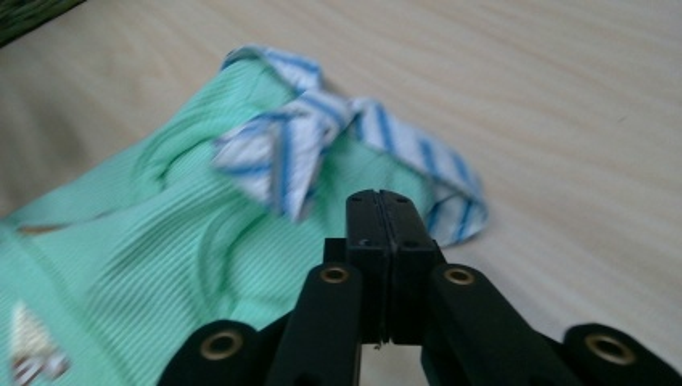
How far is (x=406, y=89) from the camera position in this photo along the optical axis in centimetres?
18.5

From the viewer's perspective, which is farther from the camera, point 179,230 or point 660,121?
point 660,121

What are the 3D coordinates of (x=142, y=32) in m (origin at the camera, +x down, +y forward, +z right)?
(-0.108, 0.235, -0.134)

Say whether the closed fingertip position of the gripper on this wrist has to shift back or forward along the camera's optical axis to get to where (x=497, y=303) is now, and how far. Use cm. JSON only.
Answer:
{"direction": "back", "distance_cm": 5.2}

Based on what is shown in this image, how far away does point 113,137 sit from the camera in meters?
0.194

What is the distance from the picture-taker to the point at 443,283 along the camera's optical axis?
0.216 feet

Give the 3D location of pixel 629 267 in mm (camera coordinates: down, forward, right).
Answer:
(29, 132, 110)

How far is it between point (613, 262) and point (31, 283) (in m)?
0.234

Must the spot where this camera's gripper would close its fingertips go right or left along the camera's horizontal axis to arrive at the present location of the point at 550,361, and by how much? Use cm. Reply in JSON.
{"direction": "right", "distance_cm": 2.0}

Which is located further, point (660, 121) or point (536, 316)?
point (660, 121)

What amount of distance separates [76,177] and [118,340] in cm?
10.3

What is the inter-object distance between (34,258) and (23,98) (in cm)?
13.4

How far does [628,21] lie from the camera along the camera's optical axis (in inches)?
7.44

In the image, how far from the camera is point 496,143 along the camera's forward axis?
16.3 centimetres

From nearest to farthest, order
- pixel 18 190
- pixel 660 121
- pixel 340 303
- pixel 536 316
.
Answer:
pixel 340 303, pixel 536 316, pixel 660 121, pixel 18 190

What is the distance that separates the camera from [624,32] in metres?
0.186

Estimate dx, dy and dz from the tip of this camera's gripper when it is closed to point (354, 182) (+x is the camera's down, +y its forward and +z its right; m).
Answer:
(-0.010, 0.005, -0.004)

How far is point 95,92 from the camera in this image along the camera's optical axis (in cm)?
21.3

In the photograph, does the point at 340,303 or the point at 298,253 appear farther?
the point at 298,253

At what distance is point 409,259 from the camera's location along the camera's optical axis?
0.071m

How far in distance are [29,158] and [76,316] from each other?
11.9cm

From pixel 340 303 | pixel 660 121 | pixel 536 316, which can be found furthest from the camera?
pixel 660 121

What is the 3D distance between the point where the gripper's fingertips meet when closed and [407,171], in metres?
0.036

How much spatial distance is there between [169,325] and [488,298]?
115mm

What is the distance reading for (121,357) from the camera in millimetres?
125

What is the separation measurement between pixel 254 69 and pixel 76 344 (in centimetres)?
14.0

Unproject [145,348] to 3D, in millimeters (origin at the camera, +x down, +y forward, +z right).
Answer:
(56, 126, -71)
